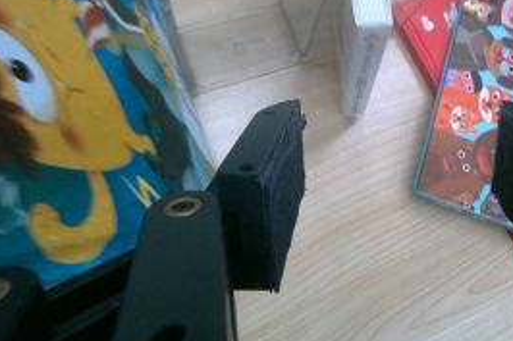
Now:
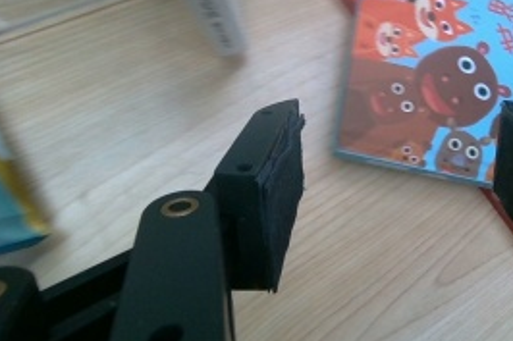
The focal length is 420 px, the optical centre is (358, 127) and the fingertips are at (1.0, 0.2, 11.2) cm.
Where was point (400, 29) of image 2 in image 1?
[467, 112]
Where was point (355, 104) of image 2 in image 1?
[432, 162]
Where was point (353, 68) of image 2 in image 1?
[433, 136]
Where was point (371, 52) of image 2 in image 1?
[446, 127]
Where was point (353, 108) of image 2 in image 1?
[431, 165]
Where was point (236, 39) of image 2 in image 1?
[360, 103]
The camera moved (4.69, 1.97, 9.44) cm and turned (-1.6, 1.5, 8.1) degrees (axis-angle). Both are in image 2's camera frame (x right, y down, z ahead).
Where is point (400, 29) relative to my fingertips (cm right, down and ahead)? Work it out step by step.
Match in image 1: (467, 112)
Lens distortion: small
Without the rotation = (467, 112) rotated by (1.6, -1.5, -8.1) degrees = (452, 86)
Parallax in y = 86 - 29 = 57 px
Pixels from centre = 86 - 127 = -41 px
Depth = (focal length × move down - pixels from centre × move ahead) / parallax = (420 × 1.97 - (-41) × 9.44) / 57 = (827.4 - (-387.04)) / 57 = 1214.44 / 57 = 21.3 cm
Right of the camera = (x - centre x) × depth / focal length = (400 - 358) × 21.3 / 420 = 2.1 cm
Down from the camera = (y - centre y) × depth / focal length = (29 - 127) × 21.3 / 420 = -5.0 cm
From the fingertips = (right, down, depth) - fingertips = (2.1, -5.0, 21.3) - (1.0, 0.2, 11.2) = (1.1, -5.2, 10.1) cm
Between the fingers? no
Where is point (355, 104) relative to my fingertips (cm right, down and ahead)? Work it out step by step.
Match in image 1: (432, 162)
Lens distortion: small
Without the rotation = (432, 162) rotated by (1.6, -1.5, -8.1) degrees = (424, 140)
Parallax in x = 424 - 355 = 69 px
Pixels from centre = 424 - 358 = 66 px
Depth = (focal length × move right - pixels from centre × move ahead) / parallax = (420 × 4.69 - 66 × 9.44) / 69 = (1969.8 - 623.04) / 69 = 1346.76 / 69 = 19.5 cm
Right of the camera = (x - centre x) × depth / focal length = (355 - 358) × 19.5 / 420 = -0.1 cm
Down from the camera = (y - centre y) × depth / focal length = (104 - 127) × 19.5 / 420 = -1.1 cm
From the fingertips = (right, down, depth) - fingertips = (-0.1, -1.1, 19.5) - (1.0, 0.2, 11.2) = (-1.1, -1.3, 8.3) cm
Between the fingers? no
